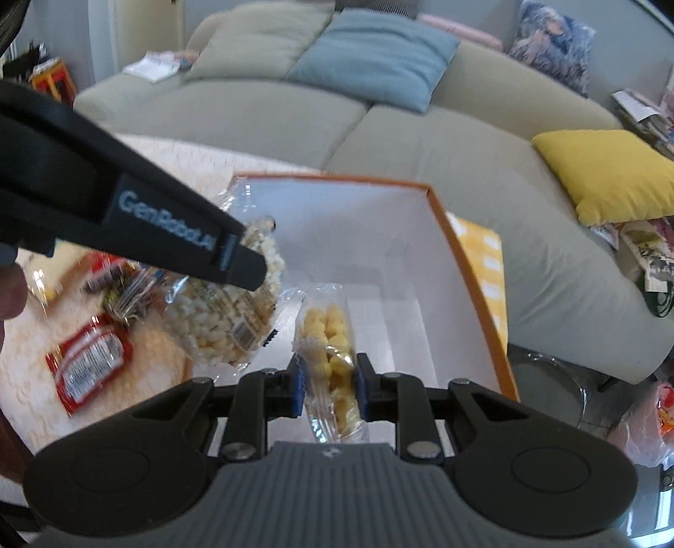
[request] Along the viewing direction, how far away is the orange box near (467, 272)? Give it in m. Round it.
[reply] 0.25 meters
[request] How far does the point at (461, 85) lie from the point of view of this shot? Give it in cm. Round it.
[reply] 84 centimeters
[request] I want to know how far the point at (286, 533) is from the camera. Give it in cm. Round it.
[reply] 4 centimeters
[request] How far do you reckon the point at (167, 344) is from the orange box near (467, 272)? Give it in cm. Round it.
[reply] 30 centimeters
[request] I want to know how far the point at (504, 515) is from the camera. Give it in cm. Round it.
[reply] 4 centimeters
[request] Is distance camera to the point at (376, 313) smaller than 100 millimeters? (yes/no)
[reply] No
